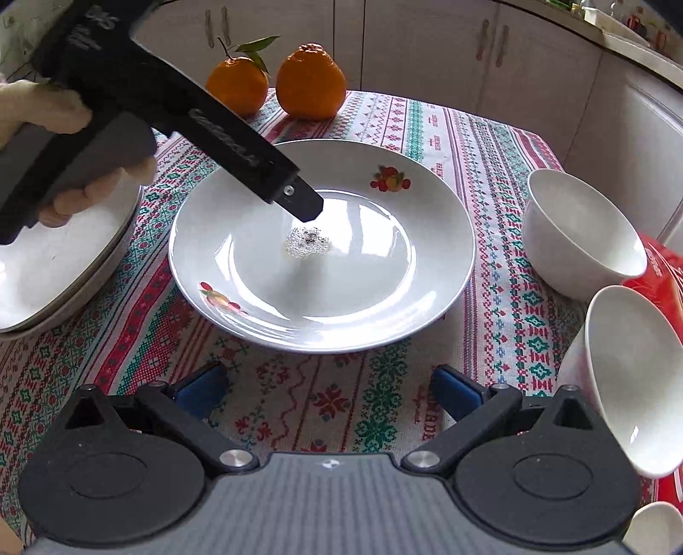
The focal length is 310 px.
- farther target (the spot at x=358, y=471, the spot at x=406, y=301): The spot at x=406, y=301
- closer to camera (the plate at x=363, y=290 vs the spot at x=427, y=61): The plate at x=363, y=290
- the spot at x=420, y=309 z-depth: 15.8 cm
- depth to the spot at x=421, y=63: 73.5 cm
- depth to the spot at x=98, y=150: 12.0 cm
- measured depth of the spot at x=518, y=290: 18.8 cm
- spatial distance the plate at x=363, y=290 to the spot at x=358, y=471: 13.8 cm
